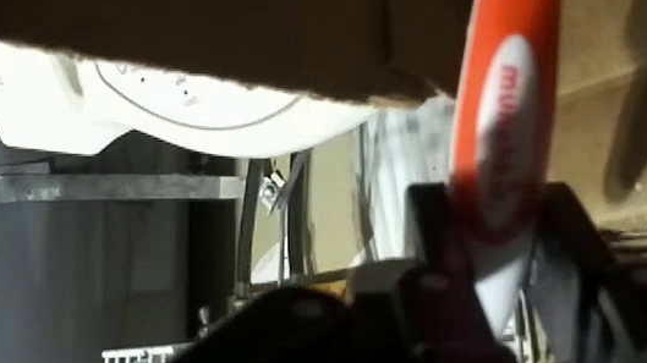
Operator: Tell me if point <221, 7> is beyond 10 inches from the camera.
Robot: No.
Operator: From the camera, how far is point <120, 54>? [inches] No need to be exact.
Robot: Approx. 7 inches.
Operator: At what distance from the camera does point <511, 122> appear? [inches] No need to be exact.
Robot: Approx. 6 inches.
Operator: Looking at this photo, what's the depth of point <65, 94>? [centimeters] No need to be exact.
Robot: Approx. 78 centimeters.
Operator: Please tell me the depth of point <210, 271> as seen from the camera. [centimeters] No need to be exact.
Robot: Approx. 127 centimeters.
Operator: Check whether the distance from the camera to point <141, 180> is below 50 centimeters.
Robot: No.
